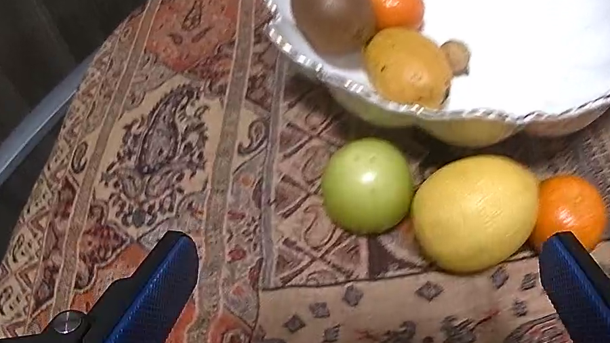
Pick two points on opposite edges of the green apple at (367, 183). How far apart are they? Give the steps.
True span ≈ 4.9 cm
Opposite edges: (367, 137), (367, 235)
Span in the image = 235 - 137 = 98 px
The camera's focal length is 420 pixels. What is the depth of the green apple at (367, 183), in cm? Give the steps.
Depth = focal length · true span / span in the image = 420 · 4.9 / 98 = 21.0 cm
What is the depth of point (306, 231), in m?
0.220
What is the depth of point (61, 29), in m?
0.364
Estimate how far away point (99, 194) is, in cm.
23.4
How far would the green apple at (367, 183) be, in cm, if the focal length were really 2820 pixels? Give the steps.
Depth = focal length · true span / span in the image = 2820 · 4.9 / 98 = 141.0 cm
